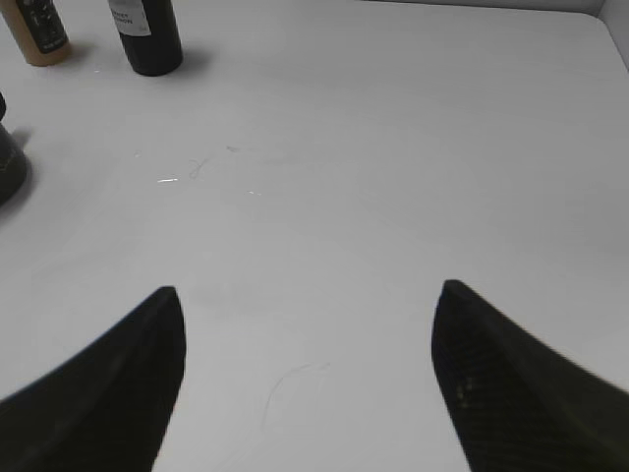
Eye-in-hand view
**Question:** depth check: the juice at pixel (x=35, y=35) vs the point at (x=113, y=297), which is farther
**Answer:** the juice at pixel (x=35, y=35)

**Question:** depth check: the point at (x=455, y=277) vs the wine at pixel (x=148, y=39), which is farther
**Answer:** the wine at pixel (x=148, y=39)

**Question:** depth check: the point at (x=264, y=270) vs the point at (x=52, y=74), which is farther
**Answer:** the point at (x=52, y=74)

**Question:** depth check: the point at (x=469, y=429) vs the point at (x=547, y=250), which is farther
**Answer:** the point at (x=547, y=250)

